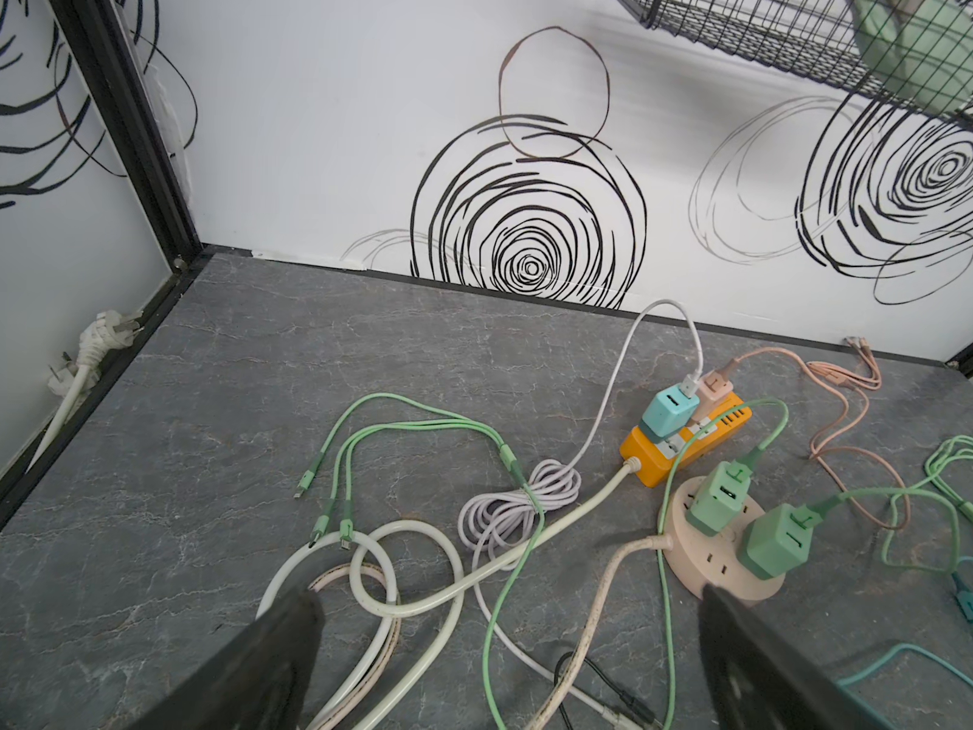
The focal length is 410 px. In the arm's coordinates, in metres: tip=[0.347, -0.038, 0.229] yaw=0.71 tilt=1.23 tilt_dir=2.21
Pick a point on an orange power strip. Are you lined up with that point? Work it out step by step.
Orange power strip: at (637, 447)
Spot straight below the gripper: (431, 720)
Gap right in the picture ≈ 0.172 m
Gap up in the picture ≈ 0.192 m
Picture right, in the arm's axes = (cos(yaw), sin(yaw)) = (cos(0.71), sin(0.71)) = (0.758, 0.652)
Picture up, in the arm's axes = (-sin(yaw), cos(yaw)) = (-0.652, 0.758)
Move = gap right * picture right + gap up * picture up = 0.172 * (0.758, 0.652) + 0.192 * (-0.652, 0.758) = (0.005, 0.258) m
New position = tip + move = (0.347, -0.038) + (0.005, 0.258) = (0.352, 0.220) m
Distance to move = sqrt(0.005^2 + 0.258^2) = 0.258 m
Lined up (within 0.02 m)? 0.258 >= 0.02, so no
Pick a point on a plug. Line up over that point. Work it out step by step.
Plug: at (717, 505)
Spot straight below the gripper: (431, 720)
Gap right in the picture ≈ 0.203 m
Gap up in the picture ≈ 0.118 m
Picture right, in the arm's axes = (cos(yaw), sin(yaw)) = (cos(0.71), sin(0.71)) = (0.758, 0.652)
Picture up, in the arm's axes = (-sin(yaw), cos(yaw)) = (-0.652, 0.758)
Move = gap right * picture right + gap up * picture up = 0.203 * (0.758, 0.652) + 0.118 * (-0.652, 0.758) = (0.077, 0.222) m
New position = tip + move = (0.347, -0.038) + (0.077, 0.222) = (0.424, 0.184) m
Distance to move = sqrt(0.077^2 + 0.222^2) = 0.235 m
Lined up already (within 0.02 m)? 0.235 >= 0.02, so no
